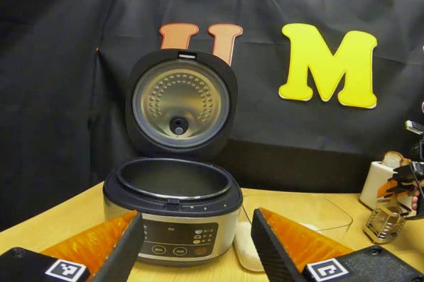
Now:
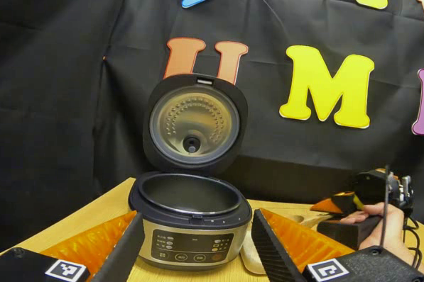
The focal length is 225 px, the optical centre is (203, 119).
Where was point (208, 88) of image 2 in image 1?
[192, 63]
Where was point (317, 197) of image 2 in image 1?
[323, 185]
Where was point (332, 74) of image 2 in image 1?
[333, 51]
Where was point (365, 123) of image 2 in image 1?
[372, 103]
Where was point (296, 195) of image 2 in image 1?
[300, 184]
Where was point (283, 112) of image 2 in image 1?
[282, 93]
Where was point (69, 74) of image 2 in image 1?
[62, 67]
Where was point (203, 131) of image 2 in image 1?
[191, 111]
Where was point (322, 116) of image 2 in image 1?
[325, 96]
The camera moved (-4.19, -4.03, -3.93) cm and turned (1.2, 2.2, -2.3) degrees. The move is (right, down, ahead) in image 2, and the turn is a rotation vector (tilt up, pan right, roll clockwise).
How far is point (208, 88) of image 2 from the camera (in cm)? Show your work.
Same point in image 1: (192, 63)
Lens distortion: too large to triangulate
Depth by eye ≈ 43.9 cm
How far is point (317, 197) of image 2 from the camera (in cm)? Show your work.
Same point in image 1: (323, 185)
Lens distortion: too large to triangulate
Depth by eye ≈ 68.7 cm
